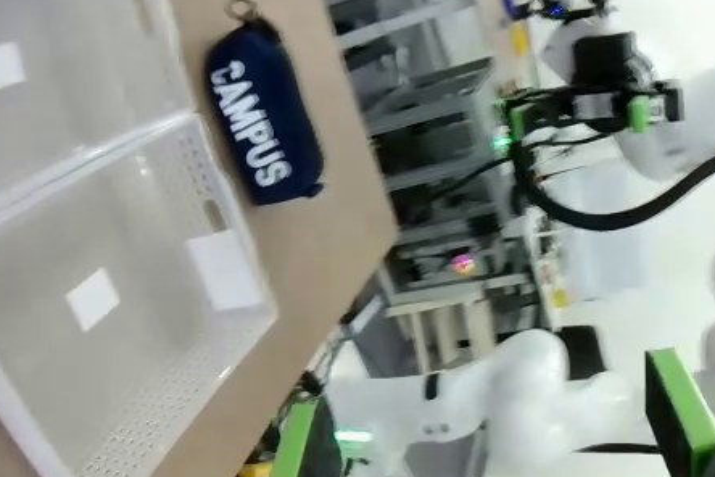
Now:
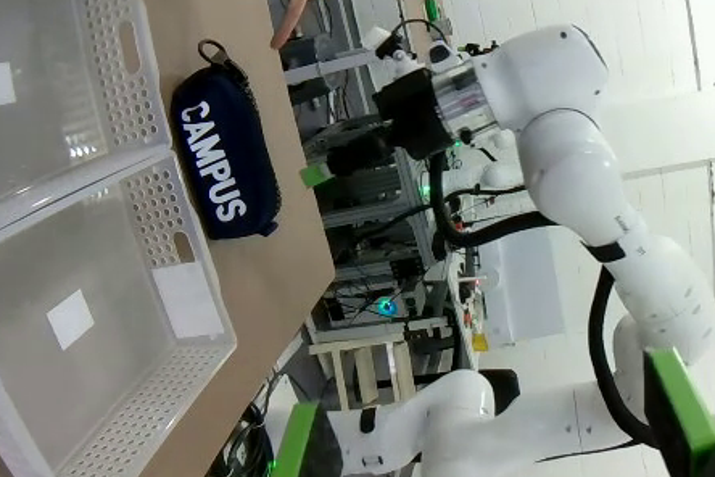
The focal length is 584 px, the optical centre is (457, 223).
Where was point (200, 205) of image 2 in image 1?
[239, 170]
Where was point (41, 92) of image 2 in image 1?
[51, 67]
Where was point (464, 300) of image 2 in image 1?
[543, 255]
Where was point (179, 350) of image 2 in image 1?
[216, 323]
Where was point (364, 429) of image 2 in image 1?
[428, 396]
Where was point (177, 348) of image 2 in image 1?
[214, 322]
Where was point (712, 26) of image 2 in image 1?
out of view
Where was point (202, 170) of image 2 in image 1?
[237, 133]
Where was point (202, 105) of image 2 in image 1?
[233, 65]
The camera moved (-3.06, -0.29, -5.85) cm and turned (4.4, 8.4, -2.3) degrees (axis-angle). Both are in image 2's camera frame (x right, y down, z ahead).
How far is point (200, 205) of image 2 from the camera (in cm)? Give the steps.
Same point in image 1: (239, 170)
Lens distortion: too large to triangulate
Estimated depth ≈ 65.0 cm
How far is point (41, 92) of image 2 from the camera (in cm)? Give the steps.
Same point in image 1: (51, 67)
Lens distortion: too large to triangulate
Estimated depth ≈ 42.6 cm
